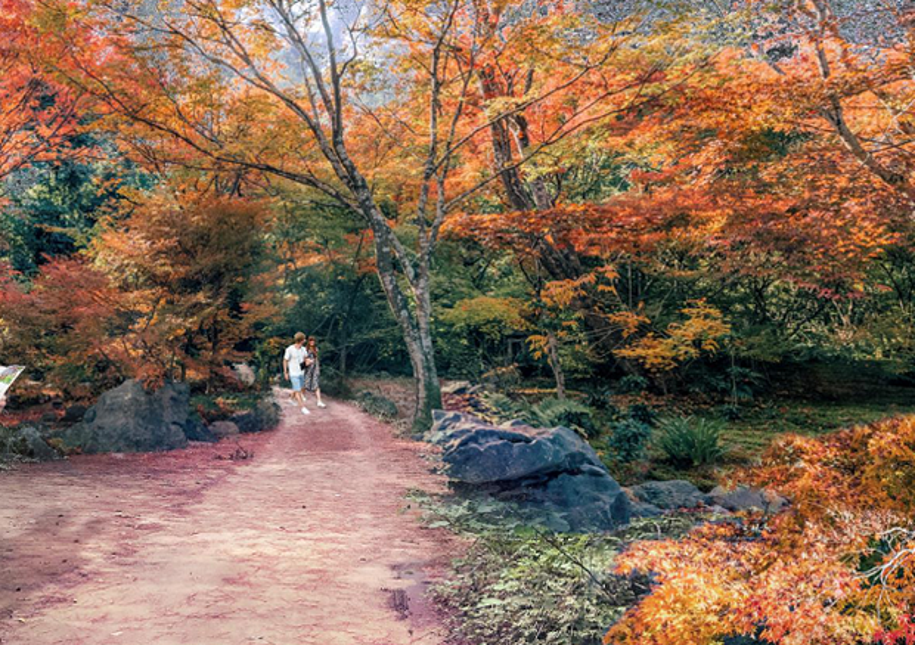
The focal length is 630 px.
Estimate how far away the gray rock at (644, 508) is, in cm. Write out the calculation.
Edges: (631, 509), (663, 510)
Actual size ≈ 29.4 cm
Apparent size = √((663 − 631)² + (510 − 509)²) = 32 px
Depth = focal length × actual size ÷ apparent size = 630 × 29.4 ÷ 32 = 578.8 cm
